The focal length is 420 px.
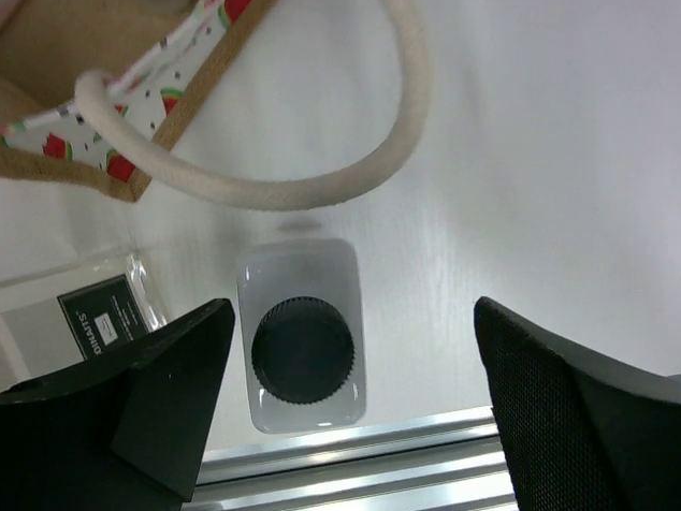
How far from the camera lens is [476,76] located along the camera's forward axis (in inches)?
12.25

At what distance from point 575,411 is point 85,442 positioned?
0.295 ft

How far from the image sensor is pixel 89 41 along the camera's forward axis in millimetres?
283

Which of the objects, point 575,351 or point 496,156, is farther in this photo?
point 496,156

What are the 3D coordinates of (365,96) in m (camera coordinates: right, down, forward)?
(0.019, -0.117, 0.306)

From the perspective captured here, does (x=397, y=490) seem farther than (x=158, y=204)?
Yes

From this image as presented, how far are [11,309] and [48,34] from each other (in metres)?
0.212

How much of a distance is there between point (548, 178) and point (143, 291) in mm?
312

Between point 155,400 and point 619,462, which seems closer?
point 619,462

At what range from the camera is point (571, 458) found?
82 mm

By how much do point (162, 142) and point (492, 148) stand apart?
24.1cm

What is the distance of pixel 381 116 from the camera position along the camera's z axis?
309 mm

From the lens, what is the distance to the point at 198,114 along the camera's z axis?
11.74 inches

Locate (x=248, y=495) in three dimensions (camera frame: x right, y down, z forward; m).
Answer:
(-0.073, 0.191, 0.333)

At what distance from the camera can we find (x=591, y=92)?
0.320 m

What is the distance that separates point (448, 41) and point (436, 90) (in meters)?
0.037

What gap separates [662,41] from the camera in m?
0.320

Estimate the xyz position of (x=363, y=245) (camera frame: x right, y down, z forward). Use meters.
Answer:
(0.018, -0.008, 0.318)

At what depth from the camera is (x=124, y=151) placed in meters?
0.148

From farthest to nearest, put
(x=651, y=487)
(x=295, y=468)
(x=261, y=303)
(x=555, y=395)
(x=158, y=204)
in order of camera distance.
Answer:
(x=295, y=468), (x=158, y=204), (x=261, y=303), (x=555, y=395), (x=651, y=487)

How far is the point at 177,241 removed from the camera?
30.7cm

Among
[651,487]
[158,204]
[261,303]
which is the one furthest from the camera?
[158,204]

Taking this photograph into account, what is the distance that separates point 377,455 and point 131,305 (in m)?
0.223
